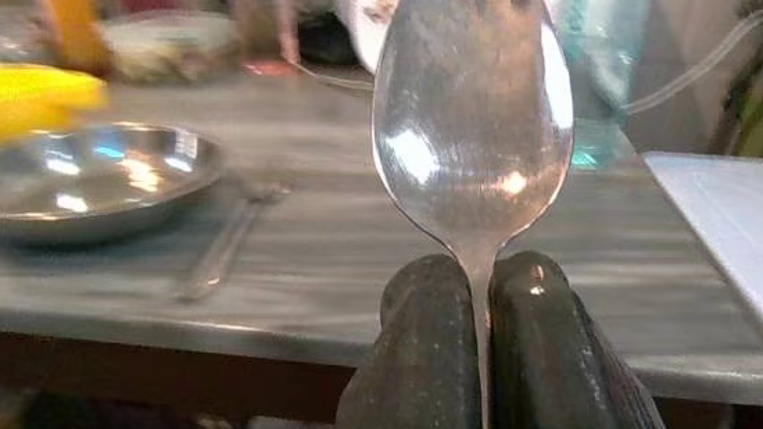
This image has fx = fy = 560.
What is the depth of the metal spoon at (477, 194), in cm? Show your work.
Actual size: about 3.5 cm
Endpoints: (387, 194), (558, 194)
Size in pixels = 558 - 387 = 171 px
Distance from the camera = focal length * actual size / size in pixels = 560 * 3.5 / 171 = 11.5 cm
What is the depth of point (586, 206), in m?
0.387
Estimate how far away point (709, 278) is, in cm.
30.7
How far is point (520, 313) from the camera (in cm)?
7.3
